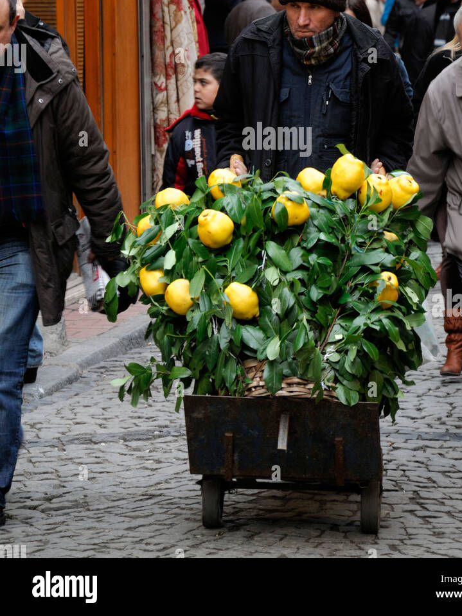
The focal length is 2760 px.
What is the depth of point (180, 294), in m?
8.836
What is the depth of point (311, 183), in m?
9.234
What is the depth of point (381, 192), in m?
9.219
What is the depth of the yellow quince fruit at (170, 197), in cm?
939.1
